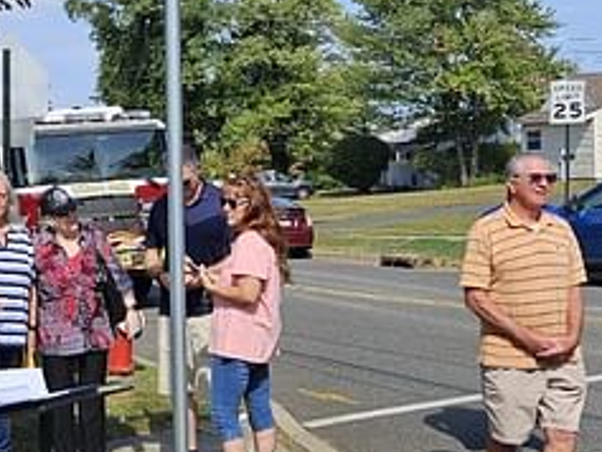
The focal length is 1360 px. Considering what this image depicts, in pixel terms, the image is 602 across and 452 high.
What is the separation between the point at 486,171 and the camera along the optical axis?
62908mm

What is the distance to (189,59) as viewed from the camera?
206 feet

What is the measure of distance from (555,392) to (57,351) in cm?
281

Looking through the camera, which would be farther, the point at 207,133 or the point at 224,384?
the point at 207,133

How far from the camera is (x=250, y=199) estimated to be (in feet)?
22.7

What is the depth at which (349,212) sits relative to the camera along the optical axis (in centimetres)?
4519

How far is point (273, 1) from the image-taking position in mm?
62939

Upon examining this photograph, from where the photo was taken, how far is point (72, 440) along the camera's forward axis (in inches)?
307

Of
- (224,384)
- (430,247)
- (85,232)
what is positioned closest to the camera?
(224,384)

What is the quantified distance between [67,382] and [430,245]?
20636 millimetres

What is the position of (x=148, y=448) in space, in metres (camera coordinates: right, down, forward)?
(-0.96, 1.42, 8.63)

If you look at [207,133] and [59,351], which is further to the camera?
[207,133]

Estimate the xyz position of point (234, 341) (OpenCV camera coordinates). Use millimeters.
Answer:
(-320, 565, 6679)

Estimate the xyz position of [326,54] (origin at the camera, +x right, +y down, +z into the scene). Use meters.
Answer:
(1.16, -8.06, 64.94)

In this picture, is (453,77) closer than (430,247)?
No

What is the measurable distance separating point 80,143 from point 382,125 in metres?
44.9

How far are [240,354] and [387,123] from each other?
5753 cm

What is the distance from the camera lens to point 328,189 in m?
62.6

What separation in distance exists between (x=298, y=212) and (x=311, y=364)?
13.5m

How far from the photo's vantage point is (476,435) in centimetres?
955

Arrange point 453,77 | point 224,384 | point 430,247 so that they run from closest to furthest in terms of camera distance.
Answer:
1. point 224,384
2. point 430,247
3. point 453,77

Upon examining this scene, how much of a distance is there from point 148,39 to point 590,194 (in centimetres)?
4344

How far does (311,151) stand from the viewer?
6219 centimetres
